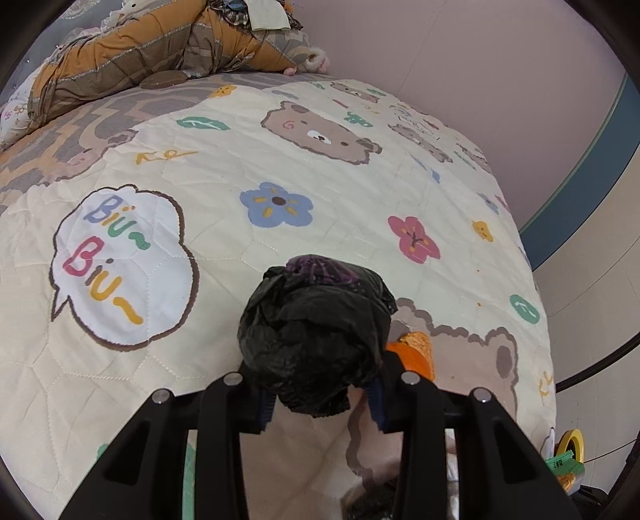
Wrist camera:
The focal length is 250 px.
depth reading for the spot at pixel (299, 304) = 8 cm
estimated depth of the spot at pixel (314, 225) = 25 cm
depth reading for the spot at pixel (324, 285) = 9 cm
